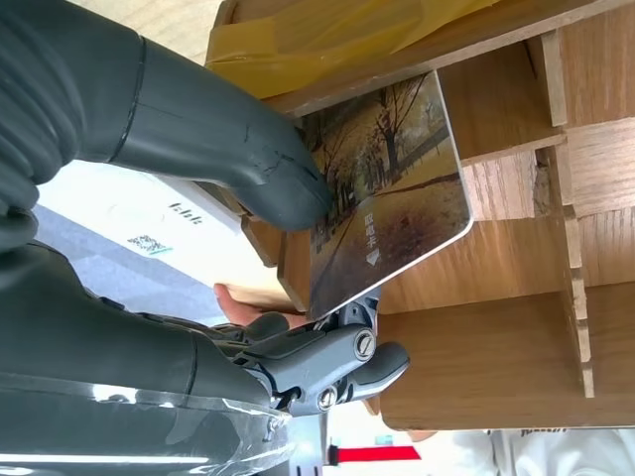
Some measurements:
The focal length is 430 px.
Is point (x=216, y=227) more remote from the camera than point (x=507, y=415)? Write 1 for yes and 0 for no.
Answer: 1
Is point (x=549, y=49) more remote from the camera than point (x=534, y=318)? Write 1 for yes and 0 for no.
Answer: 0
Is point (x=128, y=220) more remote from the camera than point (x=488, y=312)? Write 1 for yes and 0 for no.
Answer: 1
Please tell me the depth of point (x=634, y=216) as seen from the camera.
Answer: About 169 millimeters from the camera.
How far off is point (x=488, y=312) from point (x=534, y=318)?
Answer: About 22 millimeters.
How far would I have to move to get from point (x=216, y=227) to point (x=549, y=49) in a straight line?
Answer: approx 206 millimeters
